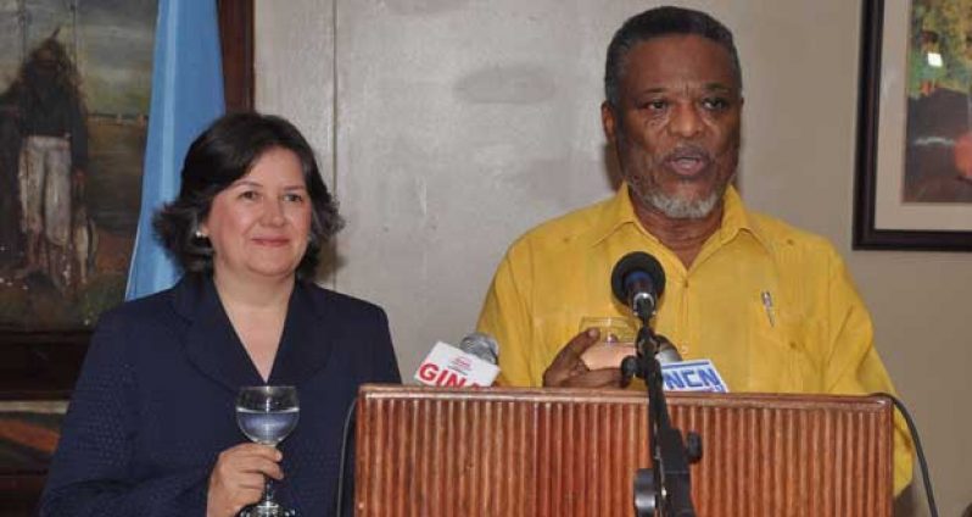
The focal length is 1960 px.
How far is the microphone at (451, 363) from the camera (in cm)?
212.2
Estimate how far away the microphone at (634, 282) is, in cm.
202.6
